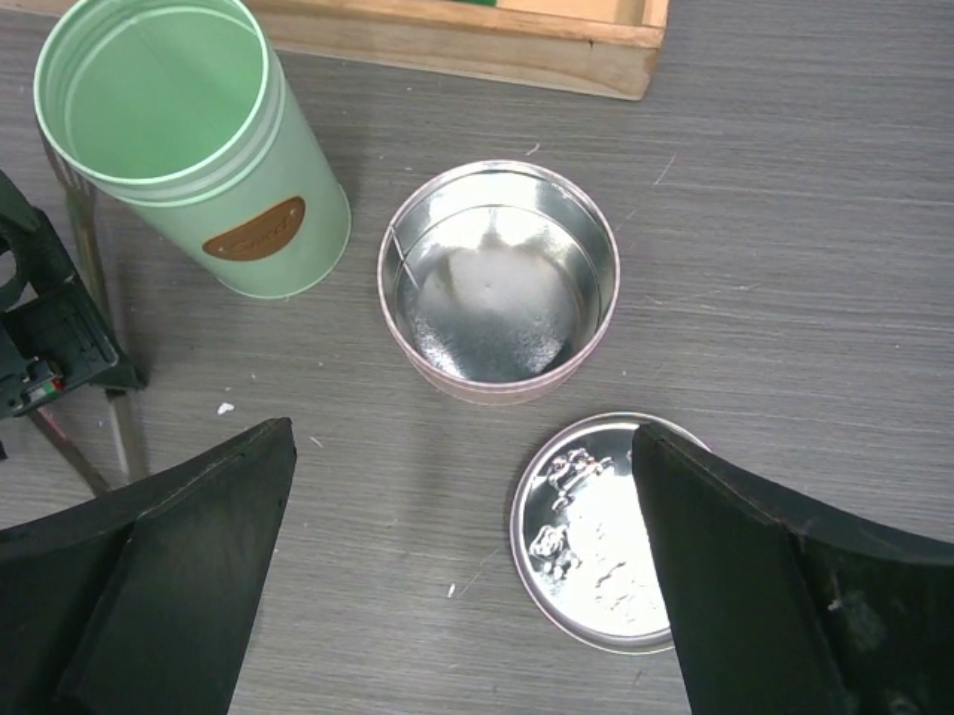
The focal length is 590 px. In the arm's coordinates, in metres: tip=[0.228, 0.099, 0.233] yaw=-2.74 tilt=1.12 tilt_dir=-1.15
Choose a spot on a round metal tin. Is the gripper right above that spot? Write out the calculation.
Round metal tin: at (577, 529)
Going straight down, the gripper lands at: (479, 478)
Gap right in the image ≈ 0.059 m
Gap up in the image ≈ -0.030 m
Image right, in the arm's axes = (cos(yaw), sin(yaw)) = (cos(-2.74), sin(-2.74)) = (-0.920, -0.391)
Image up, in the arm's axes = (-sin(yaw), cos(yaw)) = (0.391, -0.920)
Move = gap right * image right + gap up * image up = 0.059 * (-0.920, -0.391) + (-0.030) * (0.391, -0.920) = (-0.066, 0.005) m
New position = tip + move = (0.228, 0.099) + (-0.066, 0.005) = (0.162, 0.104) m
Distance to move = sqrt((-0.066)^2 + 0.005^2) = 0.066 m
Lined up (within 0.02 m)? 0.066 >= 0.02, so no
